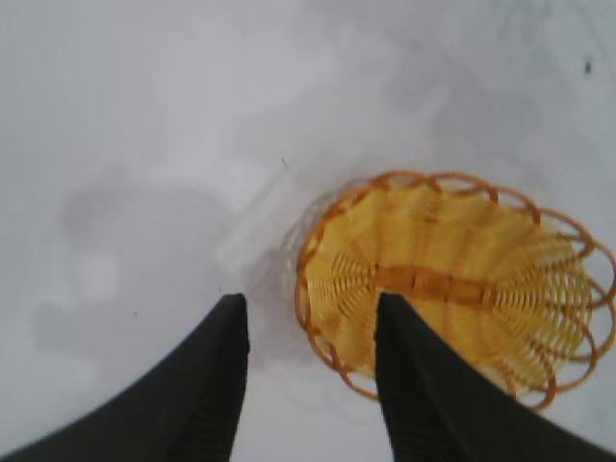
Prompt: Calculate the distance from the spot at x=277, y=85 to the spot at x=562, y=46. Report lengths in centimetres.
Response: 18.2 cm.

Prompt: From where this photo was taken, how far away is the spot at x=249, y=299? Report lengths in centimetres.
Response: 28.1 cm.

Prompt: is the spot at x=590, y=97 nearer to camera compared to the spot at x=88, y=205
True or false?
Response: False.

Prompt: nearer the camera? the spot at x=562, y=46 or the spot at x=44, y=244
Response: The spot at x=44, y=244.

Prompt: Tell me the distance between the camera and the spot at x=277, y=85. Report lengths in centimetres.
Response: 28.6 cm.

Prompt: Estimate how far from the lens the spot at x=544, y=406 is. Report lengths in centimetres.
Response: 29.1 cm.

